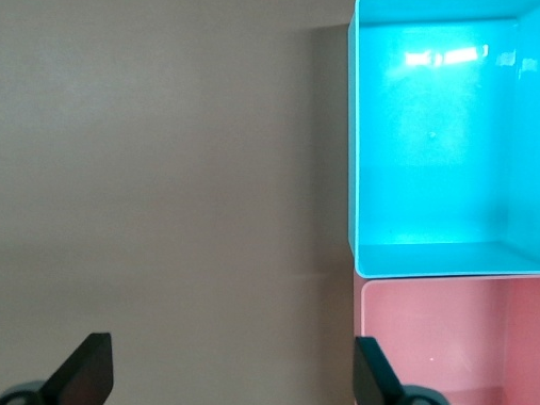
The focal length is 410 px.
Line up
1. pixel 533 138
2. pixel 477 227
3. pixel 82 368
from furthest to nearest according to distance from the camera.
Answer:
pixel 477 227 > pixel 533 138 > pixel 82 368

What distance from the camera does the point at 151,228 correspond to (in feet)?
1.90

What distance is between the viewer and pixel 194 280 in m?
0.59

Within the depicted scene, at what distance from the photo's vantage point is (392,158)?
563 millimetres

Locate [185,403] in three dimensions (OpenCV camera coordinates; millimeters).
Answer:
(-128, 305, 627)

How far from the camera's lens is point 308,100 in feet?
1.79

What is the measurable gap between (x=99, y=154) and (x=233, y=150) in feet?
0.61

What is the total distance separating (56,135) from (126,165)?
10.4 centimetres

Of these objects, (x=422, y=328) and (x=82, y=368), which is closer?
(x=82, y=368)

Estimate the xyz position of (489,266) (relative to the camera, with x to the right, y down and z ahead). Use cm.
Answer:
(26.6, 7.8, 50.2)

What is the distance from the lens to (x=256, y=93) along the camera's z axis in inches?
21.49

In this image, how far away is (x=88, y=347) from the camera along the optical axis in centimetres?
13.6

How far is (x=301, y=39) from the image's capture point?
533 mm

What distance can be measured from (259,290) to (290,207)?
0.423ft

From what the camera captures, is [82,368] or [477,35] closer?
[82,368]

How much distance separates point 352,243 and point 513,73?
310mm

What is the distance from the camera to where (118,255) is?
58.7 cm

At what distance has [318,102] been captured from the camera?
0.55 m

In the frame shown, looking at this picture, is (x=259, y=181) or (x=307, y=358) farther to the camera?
(x=307, y=358)

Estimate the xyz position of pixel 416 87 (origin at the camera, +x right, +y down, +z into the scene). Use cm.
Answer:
(19.5, -15.2, 54.5)

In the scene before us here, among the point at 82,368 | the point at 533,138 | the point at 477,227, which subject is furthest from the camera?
the point at 477,227

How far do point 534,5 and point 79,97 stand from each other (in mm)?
582

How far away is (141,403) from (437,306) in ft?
1.53
